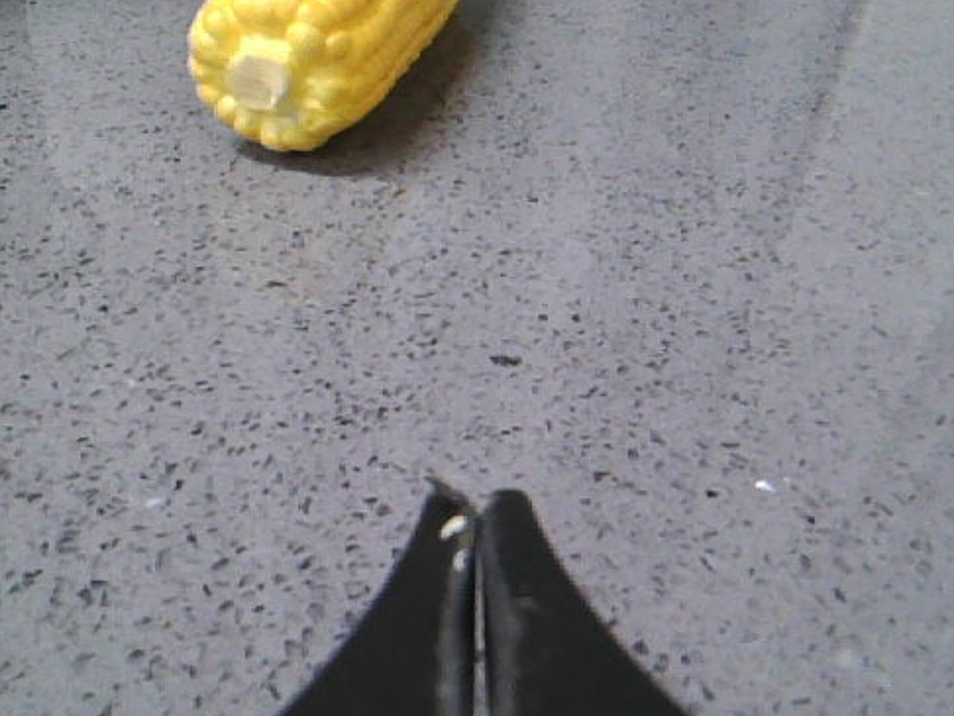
Along the gripper's axis, how far is the corn at pixel x=305, y=34 ahead of the jaws?
1. 13.9 cm
2. 7.1 cm
1
in the cam frame, jaws up or down toward the corn at pixel x=305, y=34
1. down
2. up
2
how much left or right till im lined up with the corn at pixel x=305, y=34
1. left 4.0 cm
2. right 4.0 cm
1
